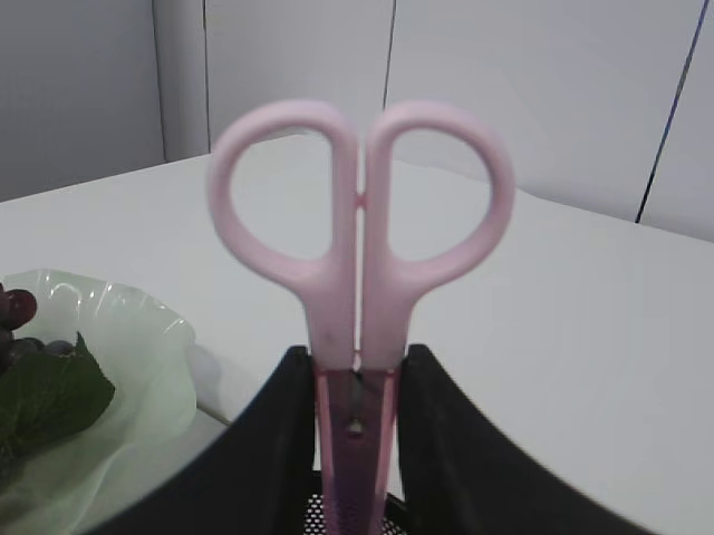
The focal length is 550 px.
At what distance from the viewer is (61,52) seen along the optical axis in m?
0.957

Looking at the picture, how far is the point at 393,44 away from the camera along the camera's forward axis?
2.769ft

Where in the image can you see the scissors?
(359, 290)

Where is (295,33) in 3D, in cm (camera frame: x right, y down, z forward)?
(-11.0, -36.2, 93.8)

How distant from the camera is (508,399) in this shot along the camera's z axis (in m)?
0.371

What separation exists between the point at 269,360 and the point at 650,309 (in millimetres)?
348

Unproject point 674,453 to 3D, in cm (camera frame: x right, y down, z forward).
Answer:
(19.4, 12.7, 34.0)

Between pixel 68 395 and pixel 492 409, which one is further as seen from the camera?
pixel 492 409

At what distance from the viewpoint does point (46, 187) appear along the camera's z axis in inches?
39.59

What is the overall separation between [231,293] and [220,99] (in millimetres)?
729

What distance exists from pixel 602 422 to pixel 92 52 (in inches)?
40.37

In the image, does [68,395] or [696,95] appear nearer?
[68,395]

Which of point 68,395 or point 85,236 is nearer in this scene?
point 68,395

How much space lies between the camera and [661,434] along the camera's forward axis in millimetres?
355

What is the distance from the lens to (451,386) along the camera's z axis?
3.83 inches

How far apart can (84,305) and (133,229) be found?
0.230 meters

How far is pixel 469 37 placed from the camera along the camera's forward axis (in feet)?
2.550

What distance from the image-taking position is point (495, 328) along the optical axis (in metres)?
0.453
